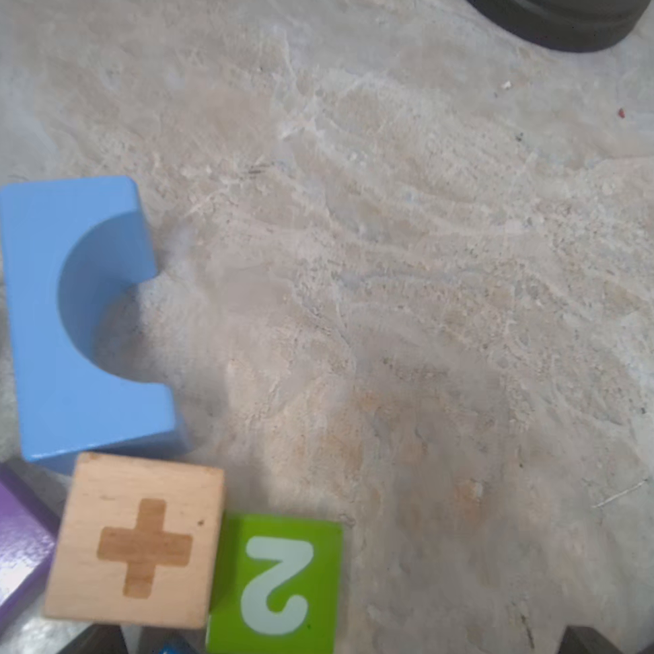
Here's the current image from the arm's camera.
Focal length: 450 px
the green block at (274, 605) side relative to gripper (left/right) = left
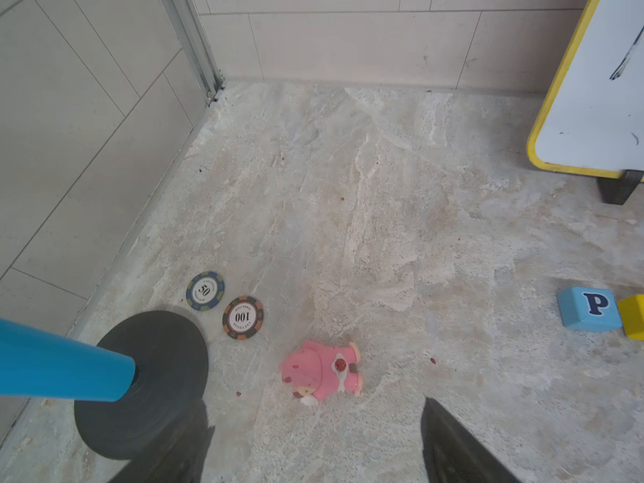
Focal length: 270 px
the block at (587, 306) side relative to gripper (left/right) = right
